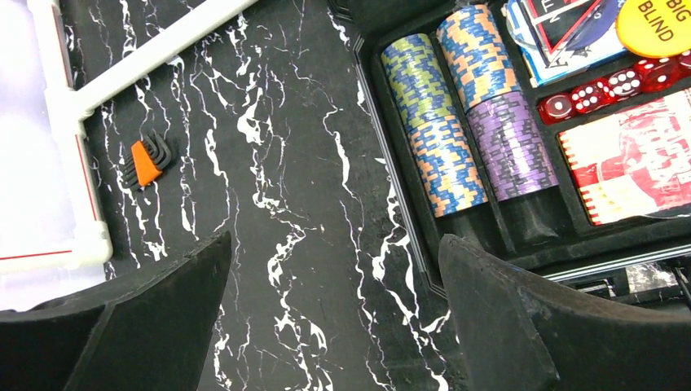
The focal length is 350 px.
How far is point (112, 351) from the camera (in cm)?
7.2
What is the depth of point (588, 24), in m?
0.223
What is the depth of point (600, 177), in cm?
22.2
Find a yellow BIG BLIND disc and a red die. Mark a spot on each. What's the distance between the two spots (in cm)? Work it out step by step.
Yellow BIG BLIND disc: at (653, 20), depth: about 21.4 cm
Red die: at (658, 71), depth: about 21.7 cm
Offset in the image plane: about 3.1 cm
Depth offset = 21.7 - 21.4 = 0.3 cm
Total distance = sqrt(offset in the image plane^2 + depth offset^2) = sqrt(3.1^2 + 0.3^2) = 3.1 cm
